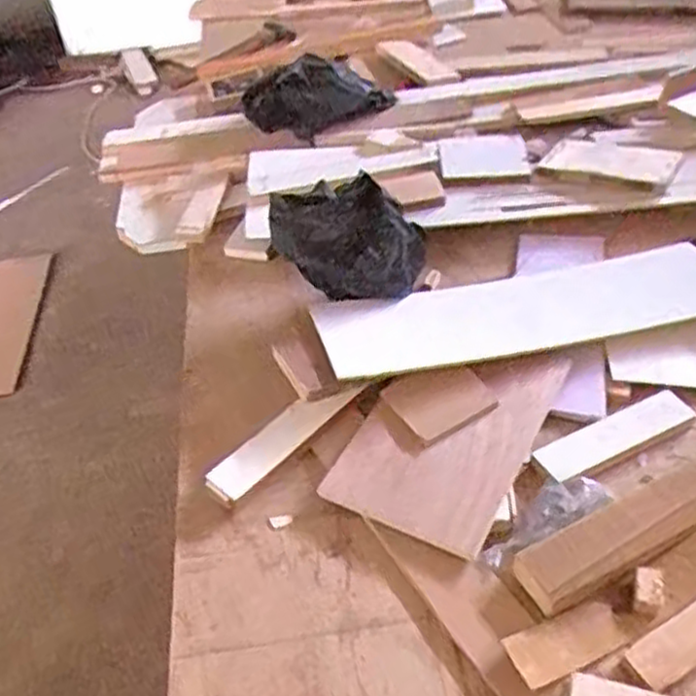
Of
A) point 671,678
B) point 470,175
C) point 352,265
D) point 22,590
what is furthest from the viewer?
point 22,590

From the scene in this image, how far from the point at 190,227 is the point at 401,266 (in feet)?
1.24

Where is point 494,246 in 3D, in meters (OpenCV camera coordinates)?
(0.198, -0.138, 1.030)

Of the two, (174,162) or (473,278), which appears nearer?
(473,278)

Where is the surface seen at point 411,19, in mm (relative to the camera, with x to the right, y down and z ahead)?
(141, -725, 1681)

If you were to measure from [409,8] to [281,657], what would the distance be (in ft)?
4.88

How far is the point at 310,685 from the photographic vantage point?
654 millimetres

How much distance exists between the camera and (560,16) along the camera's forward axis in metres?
1.63

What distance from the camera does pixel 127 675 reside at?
4.969ft

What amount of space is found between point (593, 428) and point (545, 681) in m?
0.28

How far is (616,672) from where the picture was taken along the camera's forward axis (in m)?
0.64

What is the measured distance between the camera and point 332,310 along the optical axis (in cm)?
93.3

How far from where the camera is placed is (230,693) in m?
0.65

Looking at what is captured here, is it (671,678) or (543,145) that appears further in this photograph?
(543,145)

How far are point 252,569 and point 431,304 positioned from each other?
1.237ft

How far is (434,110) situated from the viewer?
1329mm

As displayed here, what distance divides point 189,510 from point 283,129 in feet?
2.52

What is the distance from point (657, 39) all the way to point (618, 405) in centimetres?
103.2

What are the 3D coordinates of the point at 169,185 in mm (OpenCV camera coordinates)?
(-295, -270, 1258)

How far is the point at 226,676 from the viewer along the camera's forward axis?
0.67m

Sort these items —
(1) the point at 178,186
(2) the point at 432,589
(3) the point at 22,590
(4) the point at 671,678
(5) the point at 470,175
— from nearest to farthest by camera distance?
(4) the point at 671,678, (2) the point at 432,589, (5) the point at 470,175, (1) the point at 178,186, (3) the point at 22,590

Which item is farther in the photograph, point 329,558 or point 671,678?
point 329,558

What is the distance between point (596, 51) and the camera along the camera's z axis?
4.807ft
